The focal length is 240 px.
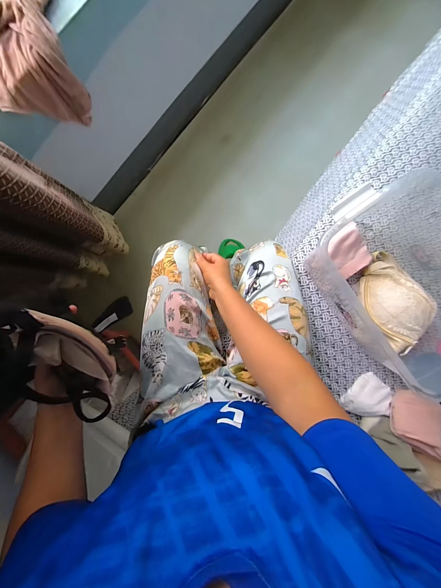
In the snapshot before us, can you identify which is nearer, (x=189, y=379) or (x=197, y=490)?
(x=197, y=490)

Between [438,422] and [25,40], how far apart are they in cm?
113.7

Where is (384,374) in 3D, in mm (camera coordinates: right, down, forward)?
(386, 189, 565)

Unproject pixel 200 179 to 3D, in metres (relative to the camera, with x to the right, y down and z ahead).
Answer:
(-0.090, -0.504, 1.057)

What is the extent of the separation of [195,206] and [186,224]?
0.09m

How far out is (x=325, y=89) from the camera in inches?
39.40

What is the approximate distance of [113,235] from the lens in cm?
79.1

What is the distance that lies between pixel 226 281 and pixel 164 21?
2.521ft

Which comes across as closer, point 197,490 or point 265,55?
point 197,490

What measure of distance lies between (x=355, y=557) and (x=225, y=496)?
0.10 m

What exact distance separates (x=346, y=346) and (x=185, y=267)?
0.41 metres

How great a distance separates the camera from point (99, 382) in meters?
0.31

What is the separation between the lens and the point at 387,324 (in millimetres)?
488

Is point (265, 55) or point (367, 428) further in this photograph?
point (265, 55)

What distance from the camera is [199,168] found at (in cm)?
105.3

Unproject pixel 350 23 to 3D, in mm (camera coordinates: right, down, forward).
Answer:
(550, -1146, 1015)

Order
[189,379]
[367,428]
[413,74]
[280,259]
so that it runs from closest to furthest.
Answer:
[189,379]
[280,259]
[367,428]
[413,74]

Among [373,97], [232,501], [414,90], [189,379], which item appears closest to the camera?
[232,501]

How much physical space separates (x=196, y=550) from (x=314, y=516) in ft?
0.31

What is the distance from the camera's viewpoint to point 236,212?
1.06 m

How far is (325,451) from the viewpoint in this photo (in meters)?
0.24

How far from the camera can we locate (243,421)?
0.32 metres

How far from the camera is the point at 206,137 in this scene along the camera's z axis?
1039 mm
